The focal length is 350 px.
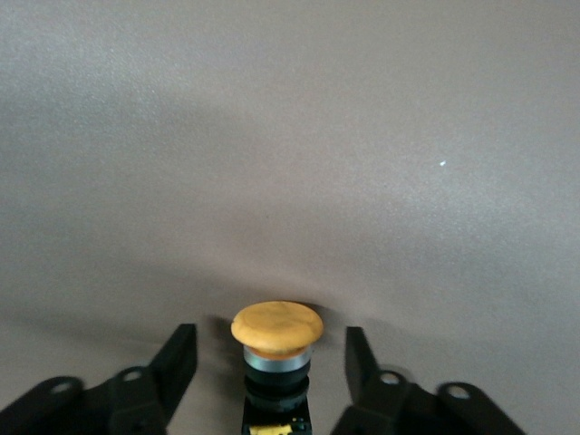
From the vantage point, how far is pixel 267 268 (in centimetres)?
16.4

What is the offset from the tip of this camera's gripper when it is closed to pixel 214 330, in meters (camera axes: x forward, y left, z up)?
(0.004, 0.027, 0.010)

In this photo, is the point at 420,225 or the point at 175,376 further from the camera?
the point at 420,225

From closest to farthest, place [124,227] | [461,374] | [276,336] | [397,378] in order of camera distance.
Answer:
[397,378], [276,336], [124,227], [461,374]

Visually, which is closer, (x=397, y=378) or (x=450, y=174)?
(x=397, y=378)

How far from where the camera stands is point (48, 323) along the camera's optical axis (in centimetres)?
16.3

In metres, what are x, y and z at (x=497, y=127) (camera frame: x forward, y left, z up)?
(0.159, -0.093, 0.043)

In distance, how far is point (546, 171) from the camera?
0.16 metres

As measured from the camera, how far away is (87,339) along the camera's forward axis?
16.5 cm

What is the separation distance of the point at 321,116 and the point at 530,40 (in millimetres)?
98

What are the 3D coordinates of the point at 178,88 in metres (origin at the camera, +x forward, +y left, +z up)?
(0.149, 0.049, 0.057)

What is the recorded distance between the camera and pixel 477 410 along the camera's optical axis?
9.6cm

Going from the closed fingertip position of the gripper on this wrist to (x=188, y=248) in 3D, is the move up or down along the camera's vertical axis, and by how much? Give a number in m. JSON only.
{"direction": "up", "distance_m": 0.050}

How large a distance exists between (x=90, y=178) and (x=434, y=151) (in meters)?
0.15

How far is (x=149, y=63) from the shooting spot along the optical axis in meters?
0.15

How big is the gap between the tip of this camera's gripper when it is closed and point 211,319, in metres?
0.03

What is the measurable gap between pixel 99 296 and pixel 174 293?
35 millimetres

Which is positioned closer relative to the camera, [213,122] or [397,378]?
[397,378]

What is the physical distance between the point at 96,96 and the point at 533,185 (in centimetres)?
20.1

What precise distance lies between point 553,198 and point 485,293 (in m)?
0.06

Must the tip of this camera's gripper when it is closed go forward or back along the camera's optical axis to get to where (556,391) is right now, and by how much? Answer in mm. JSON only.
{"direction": "forward", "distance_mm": 19}

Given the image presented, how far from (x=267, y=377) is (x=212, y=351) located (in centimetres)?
4.2

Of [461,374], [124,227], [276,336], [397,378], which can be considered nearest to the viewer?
[397,378]

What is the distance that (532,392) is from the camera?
183mm

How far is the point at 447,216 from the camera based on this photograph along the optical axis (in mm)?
164

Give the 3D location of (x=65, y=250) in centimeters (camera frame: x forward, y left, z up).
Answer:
(15.8, 10.3, -1.3)

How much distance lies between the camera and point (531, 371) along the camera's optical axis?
181mm
